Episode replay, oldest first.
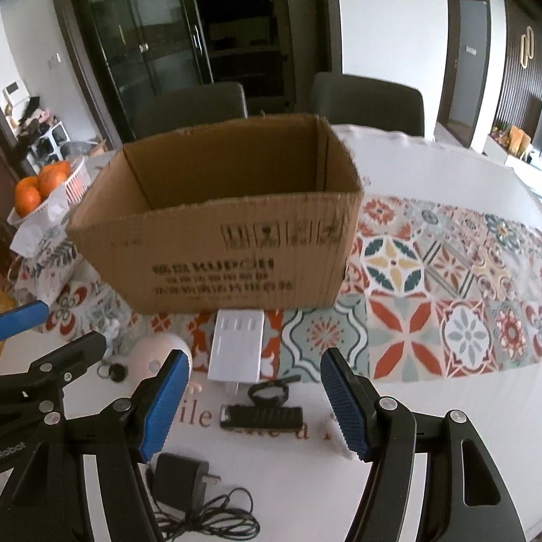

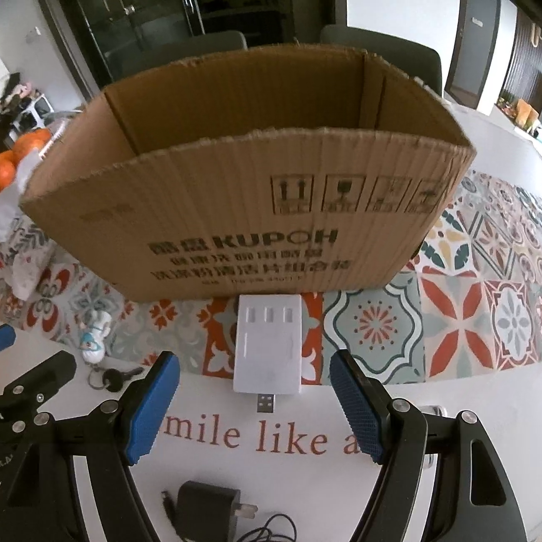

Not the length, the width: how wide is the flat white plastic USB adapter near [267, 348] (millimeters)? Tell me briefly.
Best guess: 48 millimeters.
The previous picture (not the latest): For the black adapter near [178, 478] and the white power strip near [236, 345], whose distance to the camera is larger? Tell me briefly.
the white power strip
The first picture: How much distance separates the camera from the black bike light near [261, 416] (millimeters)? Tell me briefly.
The black bike light near [261, 416] sits about 194 millimeters away.
